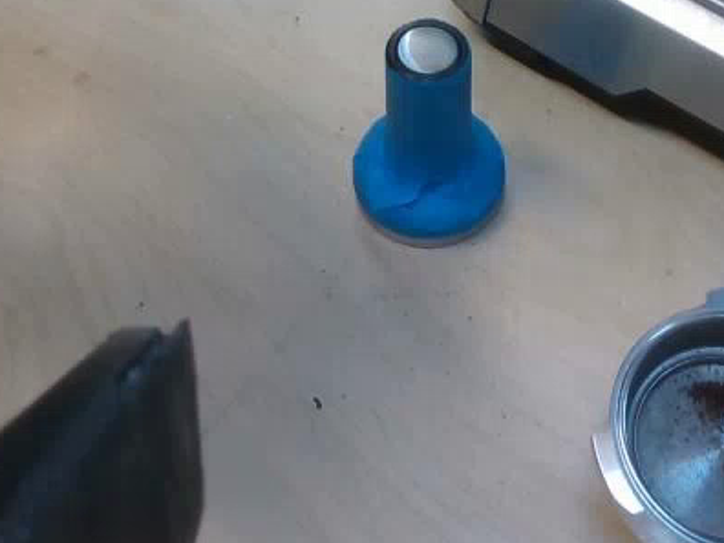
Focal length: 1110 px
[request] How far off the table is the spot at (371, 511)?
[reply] 0.0 in
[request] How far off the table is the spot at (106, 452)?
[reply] 9.1 in
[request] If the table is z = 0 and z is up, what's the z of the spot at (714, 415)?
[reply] 1.9 in
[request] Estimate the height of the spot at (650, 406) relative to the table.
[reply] 2.0 in
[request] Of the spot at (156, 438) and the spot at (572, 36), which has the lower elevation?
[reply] the spot at (572, 36)
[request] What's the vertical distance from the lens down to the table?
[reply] 12.5 in
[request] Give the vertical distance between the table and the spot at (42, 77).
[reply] 0.0 in
